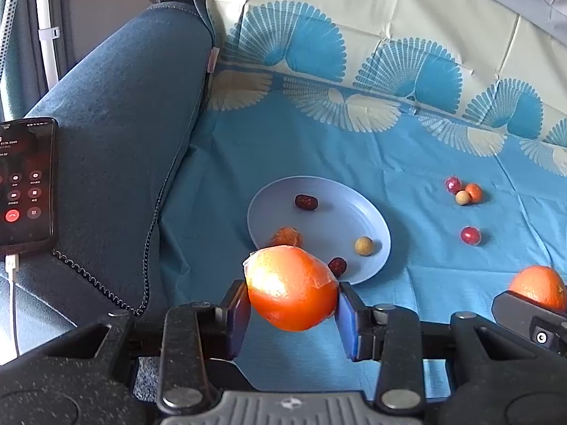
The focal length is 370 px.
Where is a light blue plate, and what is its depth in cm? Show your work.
Location: (345, 216)
Edge pixels: (253, 197), (390, 251)
Size in the image = √((390 − 253)² + (251 − 197)²) = 147 px
True size ≈ 20.5 cm
Distance = focal length × true size / size in the image = 370 × 20.5 / 147 = 51.6 cm
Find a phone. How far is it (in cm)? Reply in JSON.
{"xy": [14, 189], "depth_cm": 24.9}
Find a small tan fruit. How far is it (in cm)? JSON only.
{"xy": [363, 246], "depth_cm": 49.6}
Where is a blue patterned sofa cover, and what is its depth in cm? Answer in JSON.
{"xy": [529, 246], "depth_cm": 58.7}
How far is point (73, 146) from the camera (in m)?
0.318
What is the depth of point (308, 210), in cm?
54.8
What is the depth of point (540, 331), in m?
0.141
